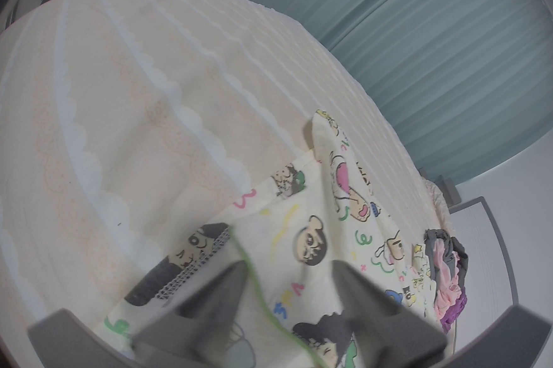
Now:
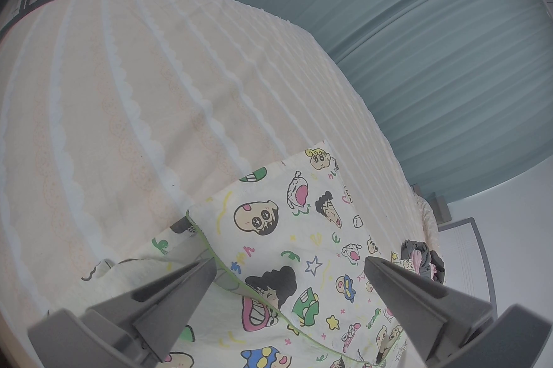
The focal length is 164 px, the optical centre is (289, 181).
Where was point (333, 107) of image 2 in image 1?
[335, 90]
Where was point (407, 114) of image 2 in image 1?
[406, 95]
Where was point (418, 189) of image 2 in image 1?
[424, 173]
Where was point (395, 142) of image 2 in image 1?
[396, 126]
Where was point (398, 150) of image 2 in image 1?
[400, 134]
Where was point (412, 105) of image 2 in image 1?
[411, 85]
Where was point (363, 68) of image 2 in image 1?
[356, 52]
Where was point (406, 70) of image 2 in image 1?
[401, 50]
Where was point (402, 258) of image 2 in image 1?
[426, 251]
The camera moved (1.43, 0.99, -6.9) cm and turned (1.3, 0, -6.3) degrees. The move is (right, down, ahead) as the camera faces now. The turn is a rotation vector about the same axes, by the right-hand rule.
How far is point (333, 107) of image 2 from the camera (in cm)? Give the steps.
In image 1: (335, 90)
Lens distortion: too large to triangulate
Depth ≈ 48.5 cm
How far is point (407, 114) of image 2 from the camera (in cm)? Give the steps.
In image 1: (406, 95)
Lens distortion: too large to triangulate
Depth ≈ 106.3 cm
